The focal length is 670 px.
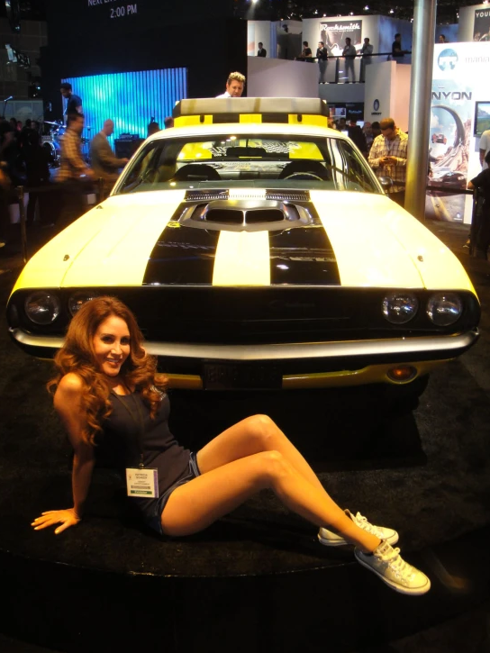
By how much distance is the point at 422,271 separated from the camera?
253 centimetres

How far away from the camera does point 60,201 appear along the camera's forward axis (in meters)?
7.80

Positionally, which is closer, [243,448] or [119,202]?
[243,448]

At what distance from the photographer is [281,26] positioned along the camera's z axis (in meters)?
21.8

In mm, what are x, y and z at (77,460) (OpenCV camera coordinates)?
(-526, 420, 2111)

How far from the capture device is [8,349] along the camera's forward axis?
4231mm

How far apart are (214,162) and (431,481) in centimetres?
245

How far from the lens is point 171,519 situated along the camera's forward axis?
208 cm

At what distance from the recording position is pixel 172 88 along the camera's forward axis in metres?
14.2

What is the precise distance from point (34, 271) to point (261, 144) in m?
1.96

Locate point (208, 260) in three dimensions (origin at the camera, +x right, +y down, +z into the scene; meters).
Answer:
(-0.14, -0.25, 2.53)

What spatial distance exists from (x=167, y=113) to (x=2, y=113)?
1020 centimetres

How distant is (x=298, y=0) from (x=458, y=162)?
2238 centimetres

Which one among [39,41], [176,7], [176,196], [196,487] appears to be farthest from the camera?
[39,41]

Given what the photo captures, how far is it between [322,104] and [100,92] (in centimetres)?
1345

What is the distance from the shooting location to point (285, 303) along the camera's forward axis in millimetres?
2416

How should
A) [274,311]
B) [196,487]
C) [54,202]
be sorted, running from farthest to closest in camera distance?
1. [54,202]
2. [274,311]
3. [196,487]

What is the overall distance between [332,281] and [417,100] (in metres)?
5.06

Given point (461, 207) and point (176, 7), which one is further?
point (176, 7)

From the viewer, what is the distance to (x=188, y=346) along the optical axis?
2.46 m

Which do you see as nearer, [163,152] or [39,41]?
[163,152]

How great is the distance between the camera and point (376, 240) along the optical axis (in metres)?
2.78

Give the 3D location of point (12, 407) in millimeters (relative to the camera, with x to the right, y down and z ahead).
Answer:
(-1170, 407, 3388)
